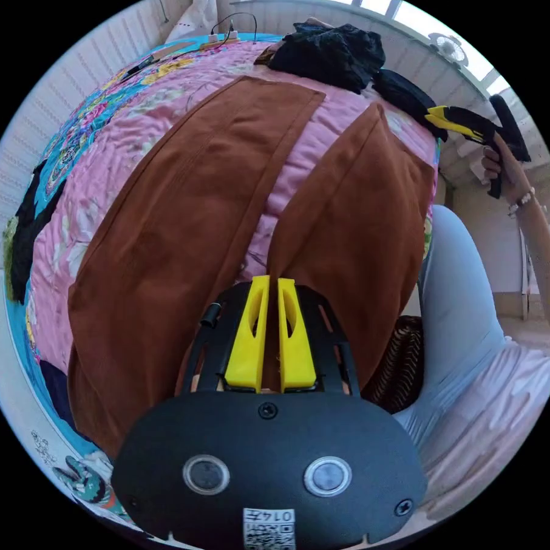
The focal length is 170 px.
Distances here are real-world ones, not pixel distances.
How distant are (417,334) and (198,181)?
516mm

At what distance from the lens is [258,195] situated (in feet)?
0.695

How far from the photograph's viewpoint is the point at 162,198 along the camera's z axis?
20.7 centimetres

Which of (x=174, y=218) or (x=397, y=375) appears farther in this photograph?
(x=397, y=375)

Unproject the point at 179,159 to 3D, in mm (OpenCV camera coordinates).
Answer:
(-152, -185, 213)

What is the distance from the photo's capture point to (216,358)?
6.7 cm

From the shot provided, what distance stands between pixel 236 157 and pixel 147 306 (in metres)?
0.246

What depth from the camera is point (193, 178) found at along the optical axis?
8.32 inches

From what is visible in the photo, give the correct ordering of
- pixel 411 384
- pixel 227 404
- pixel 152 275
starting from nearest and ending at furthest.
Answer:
1. pixel 227 404
2. pixel 152 275
3. pixel 411 384

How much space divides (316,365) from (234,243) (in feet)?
0.566

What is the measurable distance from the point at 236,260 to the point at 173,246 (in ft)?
0.297

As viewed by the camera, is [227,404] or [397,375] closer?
[227,404]

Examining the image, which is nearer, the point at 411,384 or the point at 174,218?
the point at 174,218

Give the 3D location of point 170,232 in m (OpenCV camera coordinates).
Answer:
(-0.141, -0.058, 0.203)

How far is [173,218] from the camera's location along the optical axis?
205 mm

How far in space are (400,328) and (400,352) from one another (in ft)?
0.190

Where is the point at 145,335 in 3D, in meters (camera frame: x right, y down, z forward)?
(-0.176, 0.082, 0.185)

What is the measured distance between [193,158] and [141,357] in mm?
306

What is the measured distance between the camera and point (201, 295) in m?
0.196

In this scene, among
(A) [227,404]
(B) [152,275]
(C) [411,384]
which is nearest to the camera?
(A) [227,404]

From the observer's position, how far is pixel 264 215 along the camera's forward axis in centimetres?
21.6

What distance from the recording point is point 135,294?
0.627 ft

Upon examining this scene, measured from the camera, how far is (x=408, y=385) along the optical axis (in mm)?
269
